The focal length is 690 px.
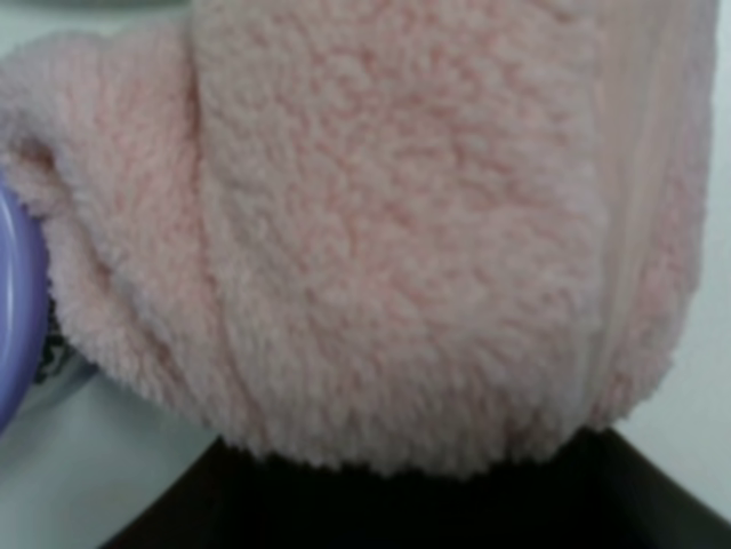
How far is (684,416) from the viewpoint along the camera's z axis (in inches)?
6.71

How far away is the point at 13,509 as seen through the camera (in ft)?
0.572

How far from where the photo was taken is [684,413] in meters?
0.170

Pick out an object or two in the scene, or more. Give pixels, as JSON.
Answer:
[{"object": "purple lid", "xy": [14, 310]}, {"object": "towel", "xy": [401, 229]}]

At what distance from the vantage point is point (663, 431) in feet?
0.561
